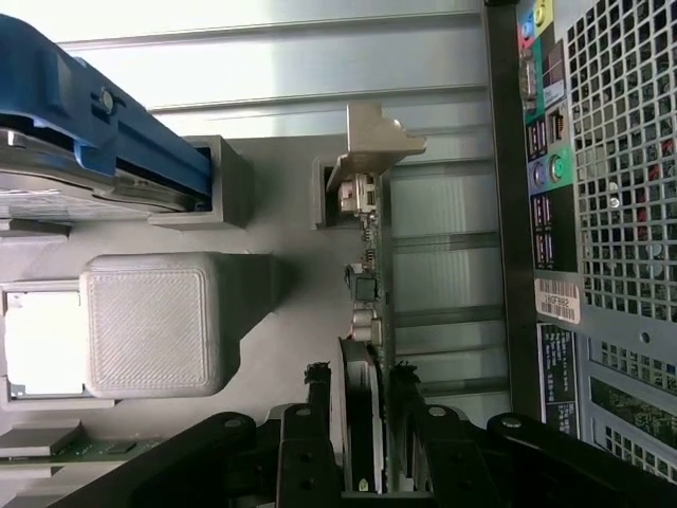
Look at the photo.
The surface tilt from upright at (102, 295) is 85 degrees.
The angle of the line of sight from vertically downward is 2 degrees.
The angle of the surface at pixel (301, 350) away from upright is 90 degrees.
